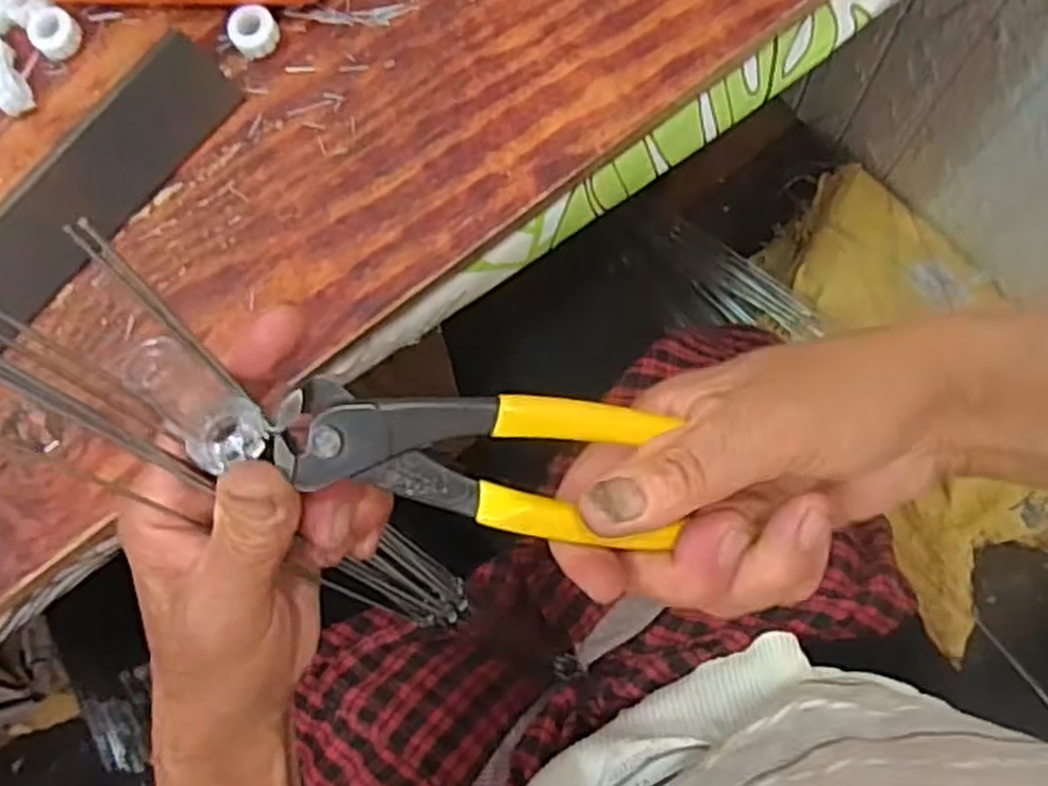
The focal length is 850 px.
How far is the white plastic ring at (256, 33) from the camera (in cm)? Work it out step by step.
Endpoints: (253, 4), (253, 62)
Physical size ≈ 2.7 cm
Size in pixels = 62 - 4 = 58 px
Depth = focal length × physical size / size in pixels = 850 × 2.7 / 58 = 39.6 cm
